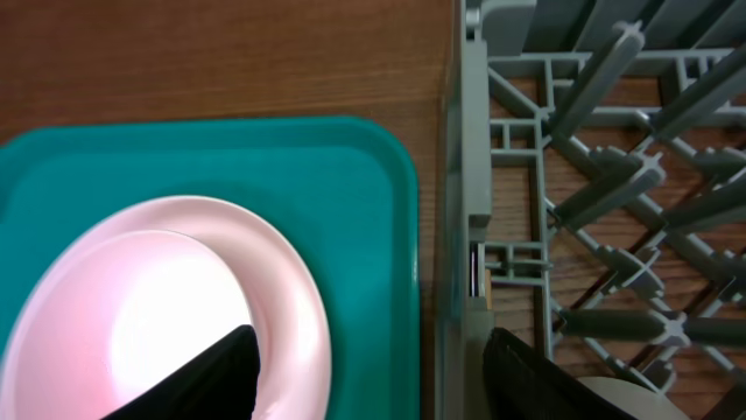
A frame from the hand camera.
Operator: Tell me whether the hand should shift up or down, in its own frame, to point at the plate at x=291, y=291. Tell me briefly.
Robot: Shift down.
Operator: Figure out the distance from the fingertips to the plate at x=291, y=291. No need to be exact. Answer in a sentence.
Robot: Distance from the claw tips to the plate at x=291, y=291 is estimated at 5 inches.
